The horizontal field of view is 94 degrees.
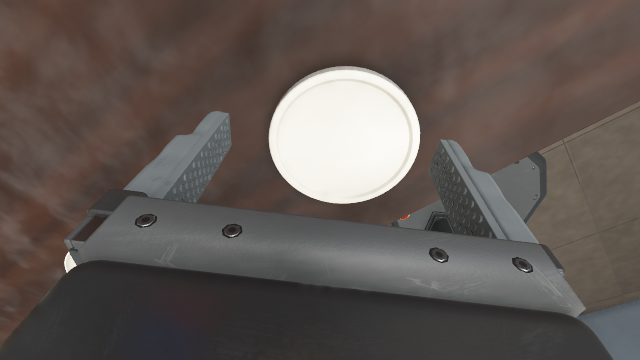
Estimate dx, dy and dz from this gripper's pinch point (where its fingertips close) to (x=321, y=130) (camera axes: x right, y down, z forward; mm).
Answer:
(-6, -13, 39)

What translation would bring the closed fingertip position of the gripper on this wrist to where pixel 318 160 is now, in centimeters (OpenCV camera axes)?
(-0.8, 0.6, 5.4)

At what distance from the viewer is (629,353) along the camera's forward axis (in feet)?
5.122

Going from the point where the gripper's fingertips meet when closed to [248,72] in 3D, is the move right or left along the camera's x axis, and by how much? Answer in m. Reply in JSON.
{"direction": "left", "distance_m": 0.052}

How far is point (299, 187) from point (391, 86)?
0.099m

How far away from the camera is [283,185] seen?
0.240 m

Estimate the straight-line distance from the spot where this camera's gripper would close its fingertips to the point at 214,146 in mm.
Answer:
61

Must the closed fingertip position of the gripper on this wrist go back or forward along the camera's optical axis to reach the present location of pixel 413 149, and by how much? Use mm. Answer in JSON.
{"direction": "forward", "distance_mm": 43}

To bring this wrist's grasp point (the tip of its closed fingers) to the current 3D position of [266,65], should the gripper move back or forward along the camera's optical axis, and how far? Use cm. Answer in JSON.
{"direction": "forward", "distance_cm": 2.3}

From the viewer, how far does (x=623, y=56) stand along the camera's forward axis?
0.173 meters

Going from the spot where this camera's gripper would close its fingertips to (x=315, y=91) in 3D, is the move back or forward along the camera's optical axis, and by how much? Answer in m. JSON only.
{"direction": "forward", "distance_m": 0.024}

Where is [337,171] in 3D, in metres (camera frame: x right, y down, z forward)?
(0.013, -0.006, 0.221)

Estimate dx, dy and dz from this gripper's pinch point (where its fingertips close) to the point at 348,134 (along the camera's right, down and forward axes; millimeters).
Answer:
(13, -10, 40)

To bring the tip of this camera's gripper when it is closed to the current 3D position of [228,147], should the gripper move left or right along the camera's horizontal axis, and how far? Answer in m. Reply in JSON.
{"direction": "left", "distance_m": 0.056}

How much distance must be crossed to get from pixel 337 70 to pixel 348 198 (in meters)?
0.099

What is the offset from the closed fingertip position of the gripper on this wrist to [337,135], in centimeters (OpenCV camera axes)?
(0.5, -1.0, 4.1)

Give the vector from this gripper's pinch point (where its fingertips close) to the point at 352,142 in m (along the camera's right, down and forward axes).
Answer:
(0.016, -0.005, 0.044)

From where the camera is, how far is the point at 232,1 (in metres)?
0.166

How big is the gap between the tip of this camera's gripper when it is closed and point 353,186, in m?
0.073

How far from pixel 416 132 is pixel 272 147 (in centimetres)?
9.9
